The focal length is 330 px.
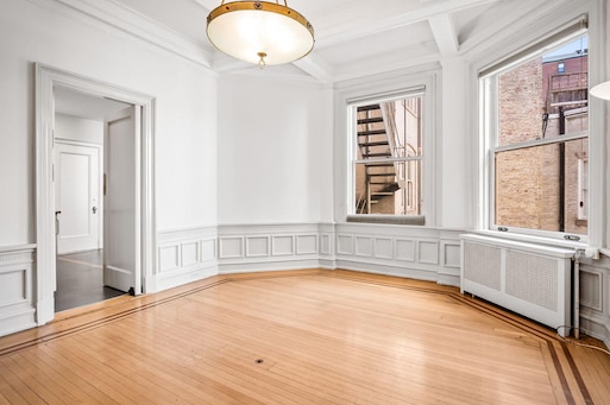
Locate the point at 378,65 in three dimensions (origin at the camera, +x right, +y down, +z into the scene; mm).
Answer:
(1089, -2006, 4817)

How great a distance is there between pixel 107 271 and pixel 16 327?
155 centimetres

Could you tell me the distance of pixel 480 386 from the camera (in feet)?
6.80

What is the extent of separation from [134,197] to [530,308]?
4447 mm

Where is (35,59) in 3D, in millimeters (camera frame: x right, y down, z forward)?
(-2405, -1277, 3070)

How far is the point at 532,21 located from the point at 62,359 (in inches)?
198

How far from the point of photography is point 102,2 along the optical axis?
11.3ft

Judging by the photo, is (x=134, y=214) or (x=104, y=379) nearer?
(x=104, y=379)

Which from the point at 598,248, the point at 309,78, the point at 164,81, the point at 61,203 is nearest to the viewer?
the point at 598,248

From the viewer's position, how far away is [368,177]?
5636 mm

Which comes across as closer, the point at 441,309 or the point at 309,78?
the point at 441,309

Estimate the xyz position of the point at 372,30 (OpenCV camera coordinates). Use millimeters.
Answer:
(754, -1903, 3626)

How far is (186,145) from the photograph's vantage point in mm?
4608

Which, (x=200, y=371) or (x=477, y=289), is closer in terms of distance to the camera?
(x=200, y=371)

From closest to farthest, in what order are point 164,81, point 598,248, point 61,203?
point 598,248, point 164,81, point 61,203

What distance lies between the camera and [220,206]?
16.8 feet

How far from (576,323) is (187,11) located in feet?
16.0

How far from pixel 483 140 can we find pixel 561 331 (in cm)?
222

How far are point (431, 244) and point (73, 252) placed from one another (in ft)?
24.0

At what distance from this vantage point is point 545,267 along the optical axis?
113 inches

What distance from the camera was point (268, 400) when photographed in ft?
6.48

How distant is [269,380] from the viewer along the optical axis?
2196 millimetres

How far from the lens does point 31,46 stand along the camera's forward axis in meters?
3.05
